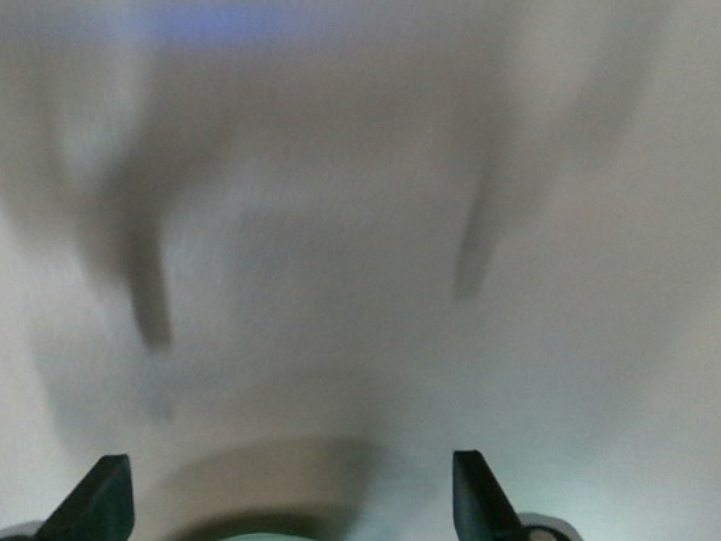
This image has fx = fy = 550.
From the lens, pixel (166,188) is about 13.4 centimeters away.
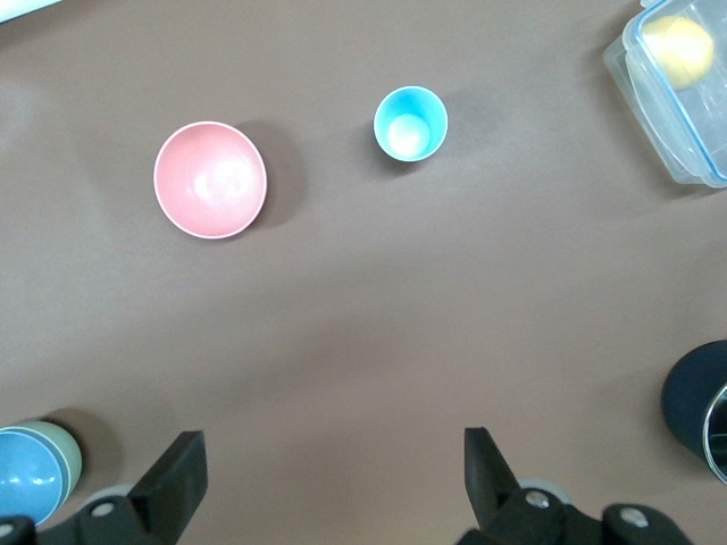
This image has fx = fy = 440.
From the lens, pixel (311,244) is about 56.5 centimeters away.
